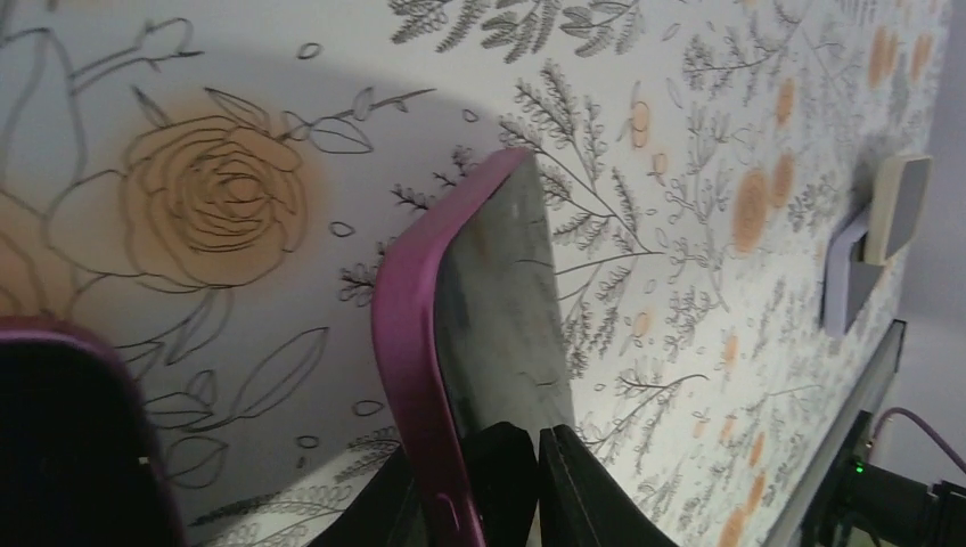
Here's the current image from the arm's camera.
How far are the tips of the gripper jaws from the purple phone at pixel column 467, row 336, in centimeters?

roughly 2.5 centimeters

